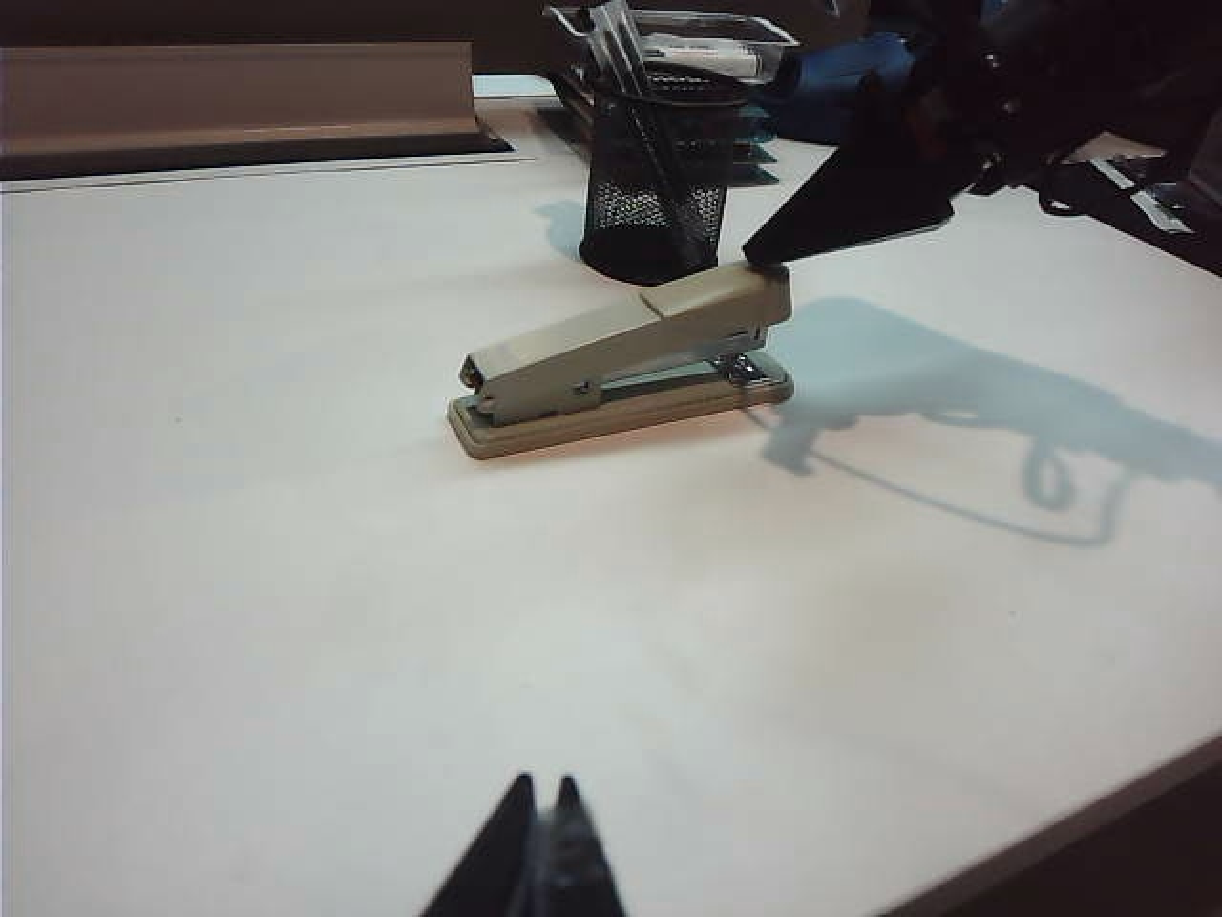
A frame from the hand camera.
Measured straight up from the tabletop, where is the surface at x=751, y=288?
roughly 2.2 in
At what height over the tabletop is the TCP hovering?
roughly 4.9 in
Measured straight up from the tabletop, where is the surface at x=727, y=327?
roughly 1.6 in
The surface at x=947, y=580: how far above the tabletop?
roughly 0.0 in
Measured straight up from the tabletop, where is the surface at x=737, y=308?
roughly 1.9 in
